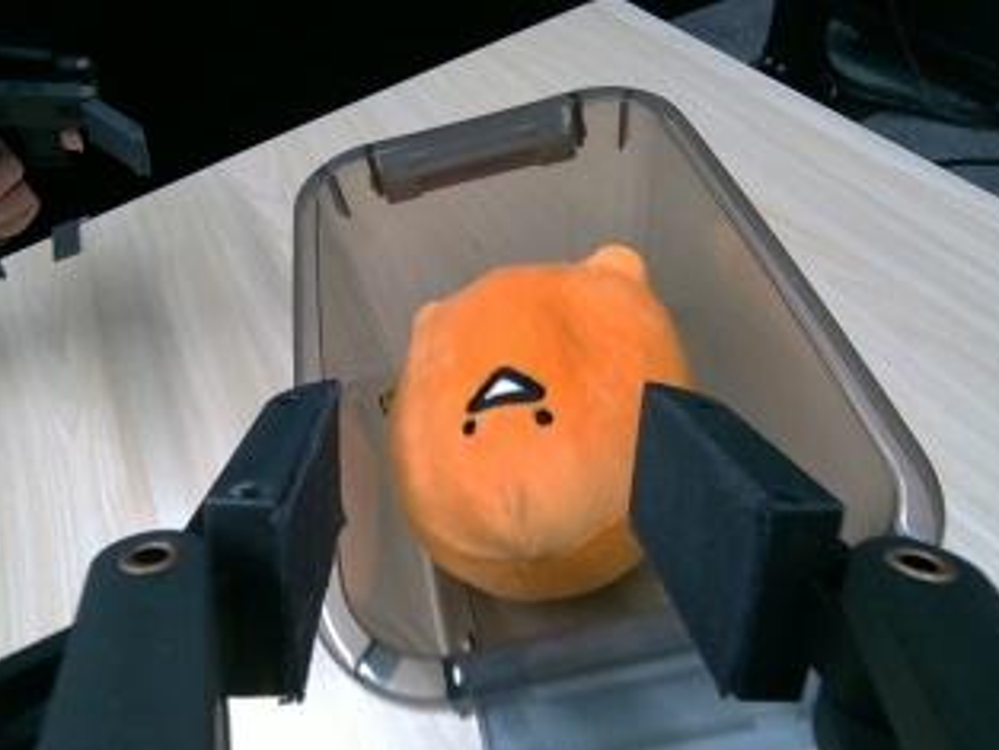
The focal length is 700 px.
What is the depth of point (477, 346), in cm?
25.4
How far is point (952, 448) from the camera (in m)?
0.306
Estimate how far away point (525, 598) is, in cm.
24.7
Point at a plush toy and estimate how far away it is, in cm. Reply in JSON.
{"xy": [540, 346], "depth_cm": 24.3}
